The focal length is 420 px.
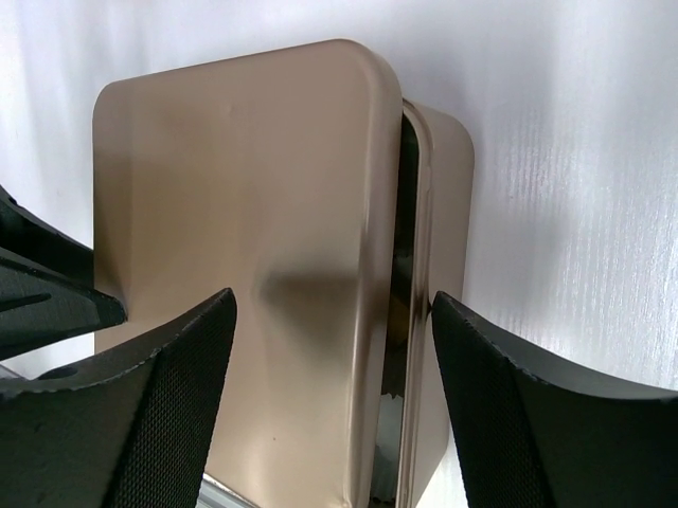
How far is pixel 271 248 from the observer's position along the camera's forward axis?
155 millimetres

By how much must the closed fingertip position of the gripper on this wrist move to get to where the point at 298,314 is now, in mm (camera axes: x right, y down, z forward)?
(-13, 4, 1)

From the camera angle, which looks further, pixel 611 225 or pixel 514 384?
pixel 611 225

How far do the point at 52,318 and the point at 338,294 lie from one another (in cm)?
15.5

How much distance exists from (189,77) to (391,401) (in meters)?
0.151

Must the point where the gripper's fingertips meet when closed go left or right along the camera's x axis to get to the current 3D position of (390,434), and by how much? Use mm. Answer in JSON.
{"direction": "right", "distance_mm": 21}

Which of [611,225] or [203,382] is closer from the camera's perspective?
[203,382]

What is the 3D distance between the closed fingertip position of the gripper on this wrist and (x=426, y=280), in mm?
34

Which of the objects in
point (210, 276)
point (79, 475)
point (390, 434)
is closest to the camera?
point (79, 475)

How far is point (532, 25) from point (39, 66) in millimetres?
391

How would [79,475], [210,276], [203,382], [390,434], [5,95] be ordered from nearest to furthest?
[79,475]
[203,382]
[390,434]
[210,276]
[5,95]

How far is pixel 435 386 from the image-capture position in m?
0.171

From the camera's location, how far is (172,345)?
0.097m

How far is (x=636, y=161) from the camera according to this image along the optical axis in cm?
15.0

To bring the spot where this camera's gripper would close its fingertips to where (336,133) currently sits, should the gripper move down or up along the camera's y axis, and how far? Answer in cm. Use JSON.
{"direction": "up", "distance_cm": 5.6}

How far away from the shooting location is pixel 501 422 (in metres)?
0.090

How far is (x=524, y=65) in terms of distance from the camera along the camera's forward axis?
6.45 inches

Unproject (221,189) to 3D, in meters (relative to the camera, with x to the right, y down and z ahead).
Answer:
(-0.048, -0.026, 0.166)

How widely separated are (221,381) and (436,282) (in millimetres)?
83

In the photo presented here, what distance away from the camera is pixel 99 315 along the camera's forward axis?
0.210 metres

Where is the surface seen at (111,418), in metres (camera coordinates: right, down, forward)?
(-0.040, 0.029, 0.071)

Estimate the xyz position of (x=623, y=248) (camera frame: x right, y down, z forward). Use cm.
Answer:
(10.8, -0.2, 15.7)

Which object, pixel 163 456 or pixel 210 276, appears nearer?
pixel 163 456

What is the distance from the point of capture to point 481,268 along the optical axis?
18.6 centimetres

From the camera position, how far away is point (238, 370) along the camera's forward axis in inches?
6.81

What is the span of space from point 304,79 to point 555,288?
12.9cm

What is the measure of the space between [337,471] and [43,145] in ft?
1.275
